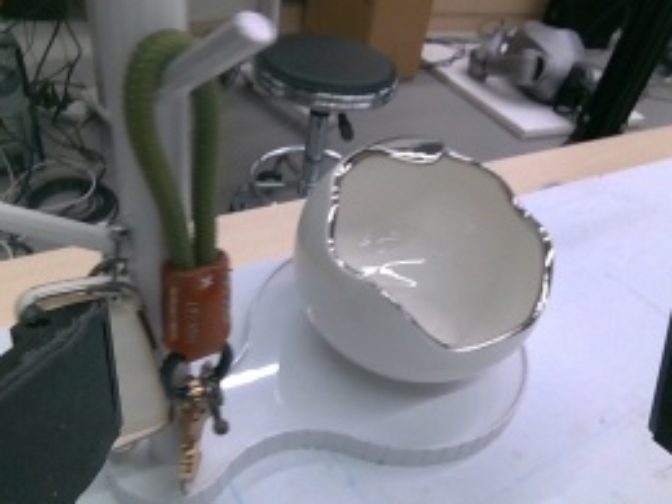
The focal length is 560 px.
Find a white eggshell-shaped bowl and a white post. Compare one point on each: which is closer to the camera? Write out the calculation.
White eggshell-shaped bowl: at (427, 264), depth ≈ 34.1 cm
White post: at (112, 50), depth ≈ 13.1 cm
Compare the depths: 13.1 < 34.1
Closer to the camera: white post
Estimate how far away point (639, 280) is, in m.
0.436
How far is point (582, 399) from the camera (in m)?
0.337
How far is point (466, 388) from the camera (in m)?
0.312
